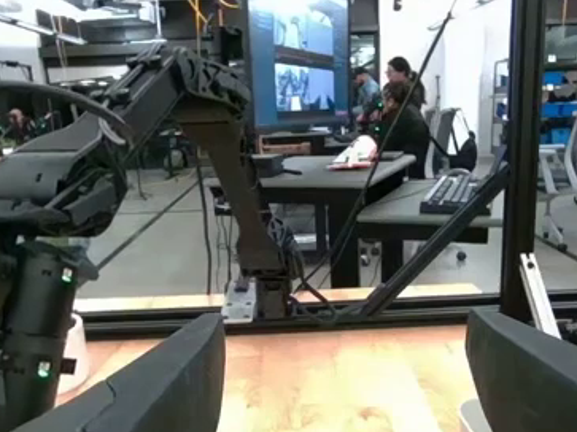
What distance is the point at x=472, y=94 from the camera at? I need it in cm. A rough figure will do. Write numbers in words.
four hundred sixty-nine centimetres
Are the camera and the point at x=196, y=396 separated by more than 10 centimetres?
no
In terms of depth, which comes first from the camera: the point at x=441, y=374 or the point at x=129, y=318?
the point at x=441, y=374
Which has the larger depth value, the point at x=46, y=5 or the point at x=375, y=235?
the point at x=46, y=5
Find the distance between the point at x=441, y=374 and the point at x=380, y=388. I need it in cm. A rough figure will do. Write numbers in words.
eight centimetres
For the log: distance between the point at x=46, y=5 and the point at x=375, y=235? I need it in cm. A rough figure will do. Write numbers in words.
five hundred eighteen centimetres
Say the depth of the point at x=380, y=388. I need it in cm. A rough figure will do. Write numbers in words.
sixty centimetres
